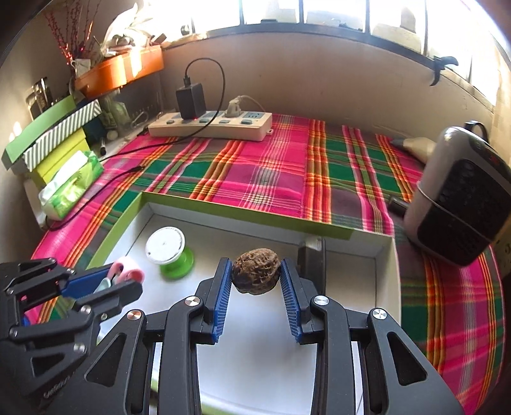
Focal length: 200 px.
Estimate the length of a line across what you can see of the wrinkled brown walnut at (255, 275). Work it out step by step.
Real size ≈ 2.8 cm
Opposite edges: (254, 295), (257, 248)
Size in pixels = sqrt((257 - 254)^2 + (295 - 248)^2) = 47 px
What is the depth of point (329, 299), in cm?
7.7
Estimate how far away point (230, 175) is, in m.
0.241
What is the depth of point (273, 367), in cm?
10.5
